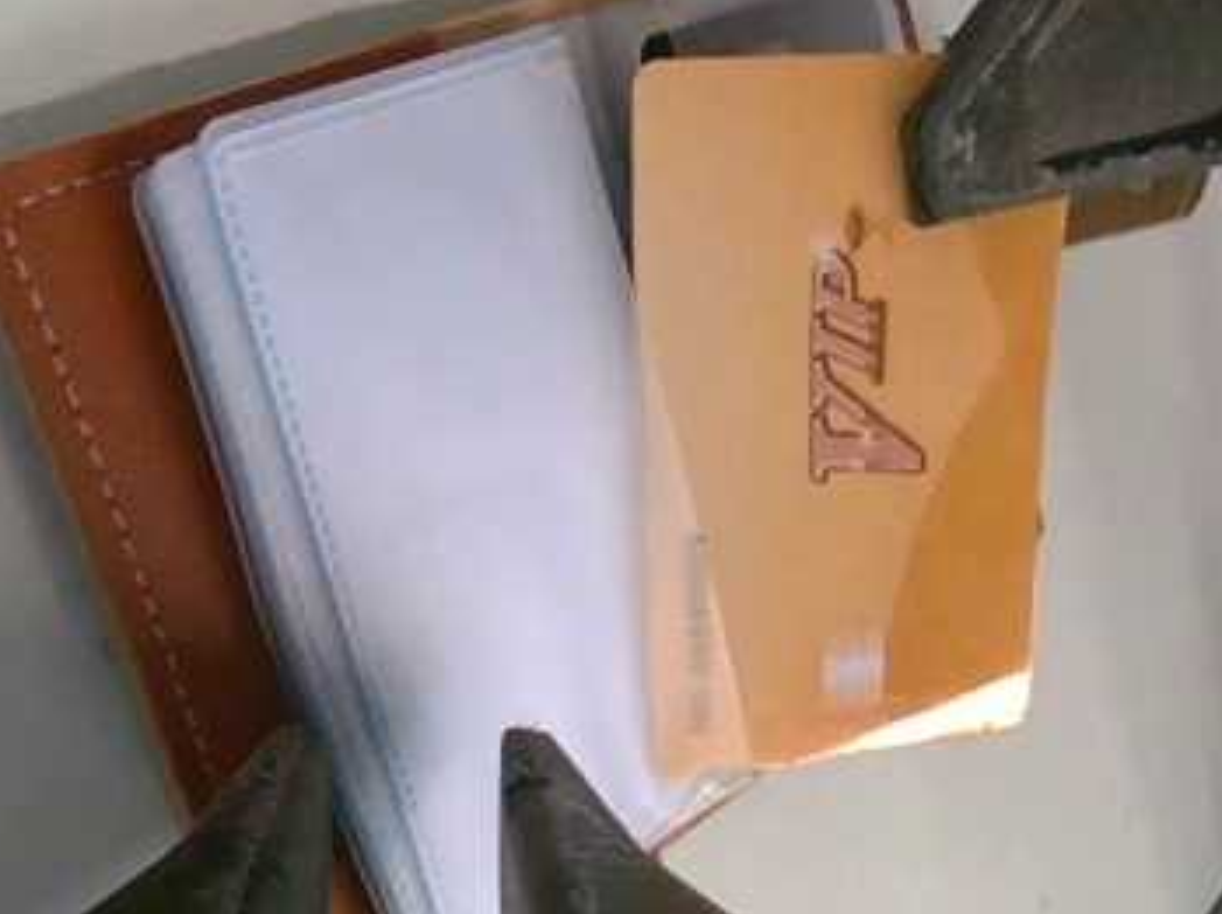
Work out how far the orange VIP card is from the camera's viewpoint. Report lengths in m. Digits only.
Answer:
0.180
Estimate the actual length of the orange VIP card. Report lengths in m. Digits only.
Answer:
0.085
